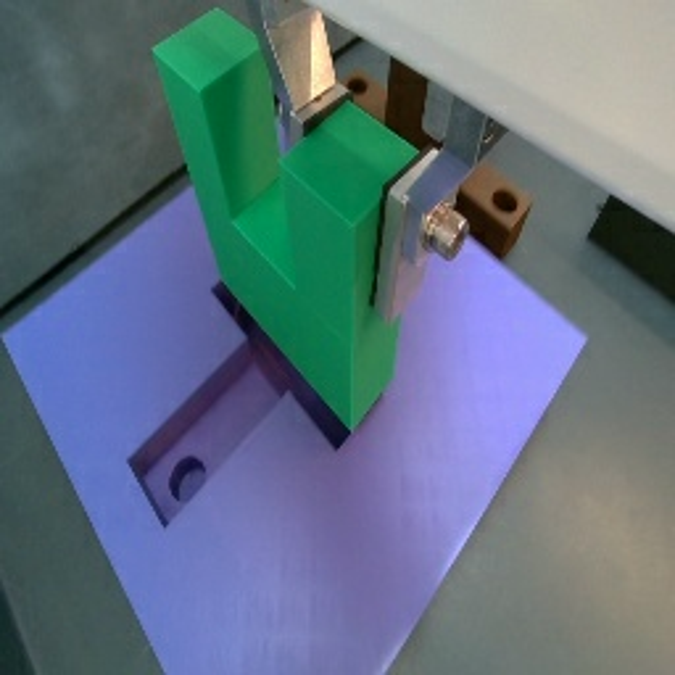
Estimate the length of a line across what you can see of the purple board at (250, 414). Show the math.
Physical size ≈ 24.0 cm
Opposite edges: (56, 295), (463, 544)
Apparent size = sqrt((463 - 56)^2 + (544 - 295)^2) = 477 px
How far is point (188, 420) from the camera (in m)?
0.221
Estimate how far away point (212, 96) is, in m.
0.145
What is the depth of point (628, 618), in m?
0.216
